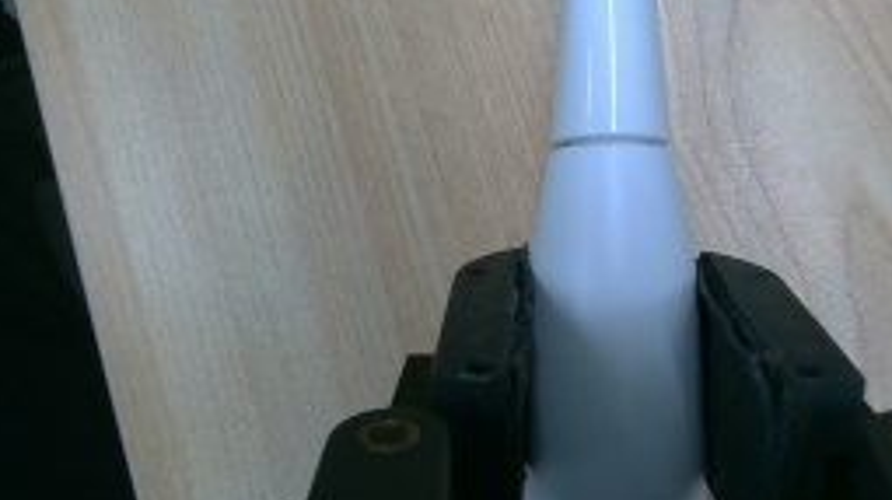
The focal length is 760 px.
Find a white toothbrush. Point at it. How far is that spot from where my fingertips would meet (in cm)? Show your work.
Where the fingertips would meet: at (604, 309), depth ≈ 11.2 cm
White toothbrush: at (610, 71), depth ≈ 9.3 cm
Forward = object depth - fingertip depth = 9.3 - 11.2 = -1.9 cm
Right of the fingertips ≈ -0.1 cm
Down from the fingertips ≈ -3.0 cm
Straight-line distance = √(forward² + right² + down²) = √((-1.9)² + (-0.1)² + (-3.0)²) = 3.6 cm
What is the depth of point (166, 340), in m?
0.130
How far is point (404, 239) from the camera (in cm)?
12.7
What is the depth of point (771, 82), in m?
0.123
